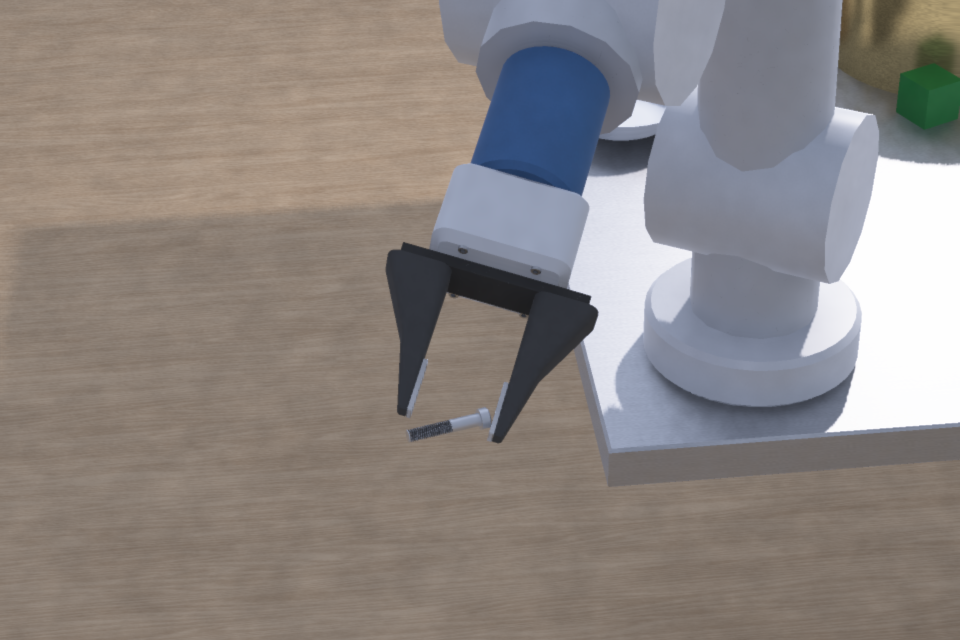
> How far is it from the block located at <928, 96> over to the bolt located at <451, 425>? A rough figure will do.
0.8 metres
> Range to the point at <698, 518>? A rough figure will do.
2.3 metres
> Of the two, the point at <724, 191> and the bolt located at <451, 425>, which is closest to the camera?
the bolt located at <451, 425>
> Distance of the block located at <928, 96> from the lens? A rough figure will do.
1.5 metres
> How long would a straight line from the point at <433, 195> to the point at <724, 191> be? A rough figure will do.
1.7 metres
